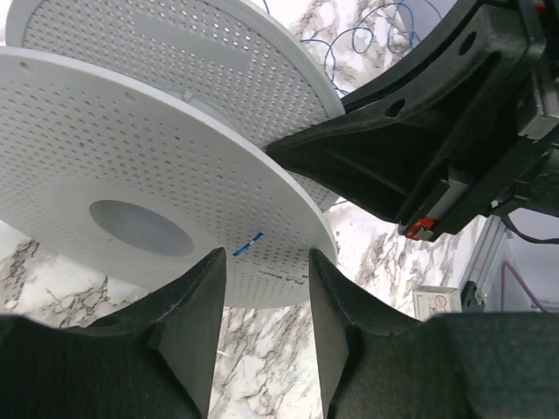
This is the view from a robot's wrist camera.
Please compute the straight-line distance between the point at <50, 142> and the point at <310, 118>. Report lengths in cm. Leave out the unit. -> 11.1
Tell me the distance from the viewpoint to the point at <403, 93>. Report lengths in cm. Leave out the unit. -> 13.8
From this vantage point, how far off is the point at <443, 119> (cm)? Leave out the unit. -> 13.1
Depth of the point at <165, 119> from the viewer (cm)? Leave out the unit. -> 10.2
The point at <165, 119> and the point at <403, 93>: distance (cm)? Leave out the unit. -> 9.3
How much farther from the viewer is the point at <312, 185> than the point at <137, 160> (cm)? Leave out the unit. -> 8.5
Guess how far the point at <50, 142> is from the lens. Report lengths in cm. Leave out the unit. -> 12.4
